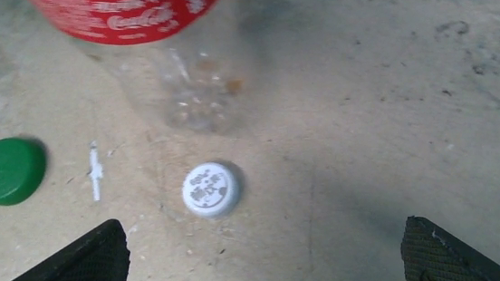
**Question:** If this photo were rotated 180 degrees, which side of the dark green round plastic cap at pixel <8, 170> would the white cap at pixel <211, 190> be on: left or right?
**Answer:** Left.

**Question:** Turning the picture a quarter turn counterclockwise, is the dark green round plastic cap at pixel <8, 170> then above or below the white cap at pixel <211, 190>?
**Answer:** Below.

